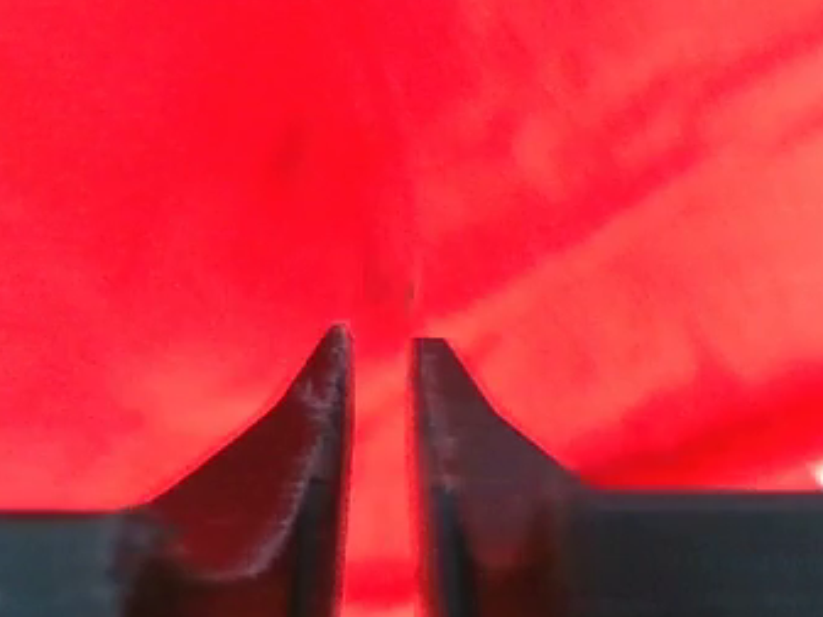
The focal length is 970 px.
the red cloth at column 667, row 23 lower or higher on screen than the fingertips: Higher.
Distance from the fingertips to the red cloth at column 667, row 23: 8.8 cm.
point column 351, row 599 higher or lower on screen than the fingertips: Lower.
